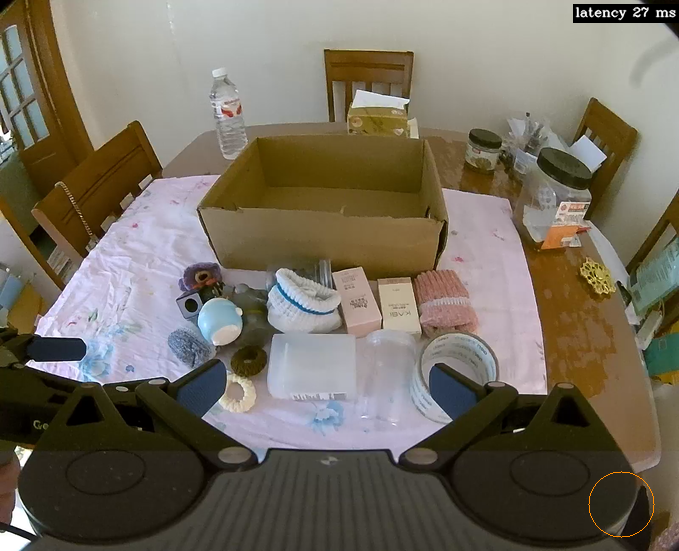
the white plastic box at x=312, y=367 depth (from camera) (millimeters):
299
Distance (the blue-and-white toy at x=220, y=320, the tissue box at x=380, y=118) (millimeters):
552
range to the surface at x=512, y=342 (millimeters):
334
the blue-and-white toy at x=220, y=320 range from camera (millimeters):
307
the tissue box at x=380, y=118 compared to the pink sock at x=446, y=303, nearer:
pink sock
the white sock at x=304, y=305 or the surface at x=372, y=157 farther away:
surface at x=372, y=157
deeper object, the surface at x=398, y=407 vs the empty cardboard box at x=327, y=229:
empty cardboard box at x=327, y=229
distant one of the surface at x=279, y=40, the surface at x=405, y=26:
surface at x=279, y=40
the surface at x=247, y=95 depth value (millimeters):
1349
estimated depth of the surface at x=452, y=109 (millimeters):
1189
